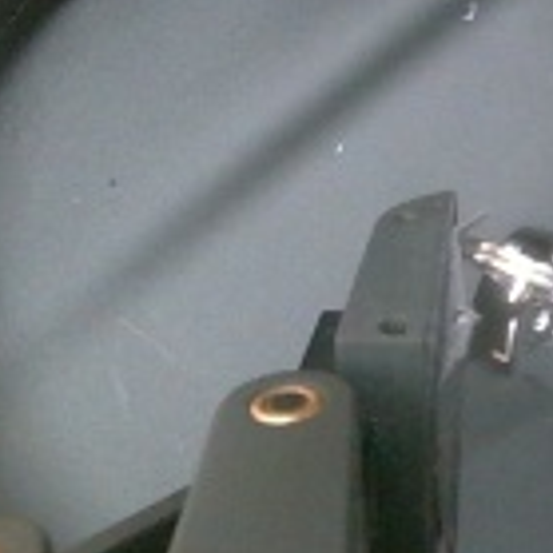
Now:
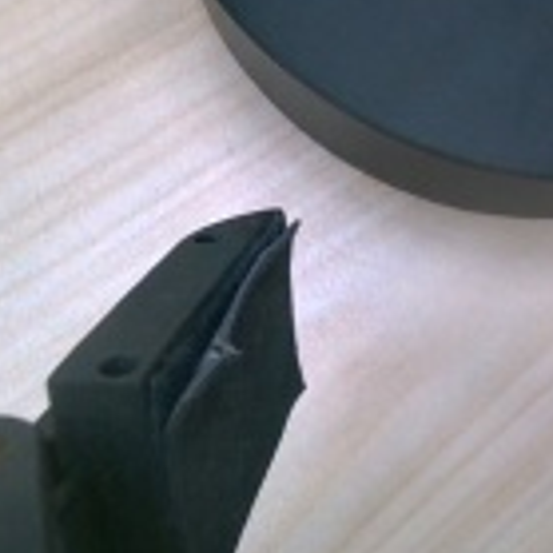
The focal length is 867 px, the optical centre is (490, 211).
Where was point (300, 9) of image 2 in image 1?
[68, 477]
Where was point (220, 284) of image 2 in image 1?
on the gripper
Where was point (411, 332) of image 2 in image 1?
out of view
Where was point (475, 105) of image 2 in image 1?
out of view
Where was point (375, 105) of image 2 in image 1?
out of view
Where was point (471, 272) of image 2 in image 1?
out of view
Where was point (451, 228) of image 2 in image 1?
out of view
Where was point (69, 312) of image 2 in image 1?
out of view
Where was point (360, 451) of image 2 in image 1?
out of view
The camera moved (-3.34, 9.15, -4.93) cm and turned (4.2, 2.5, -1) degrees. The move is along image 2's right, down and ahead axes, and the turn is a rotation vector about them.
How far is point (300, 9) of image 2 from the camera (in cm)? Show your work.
Match in image 1: (68, 477)
Lens distortion: small
Corrected for the turn = (68, 477) rotated by (-4.2, -2.5, 1) degrees = (3, 547)
Parallax in y = 547 - 9 = 538 px
Pixels from centre = 547 - 211 = 336 px
Depth = (focal length * move down - pixels from centre * move ahead) / parallax = (867 * 9.15 - 336 * (-4.93)) / 538 = (7933.05 - (-1656.48)) / 538 = 9589.53 / 538 = 17.8 cm
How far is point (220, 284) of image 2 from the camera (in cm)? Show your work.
Match in image 1: it moves with the camera, so can't triangulate
Estimated depth ~ 8.2 cm
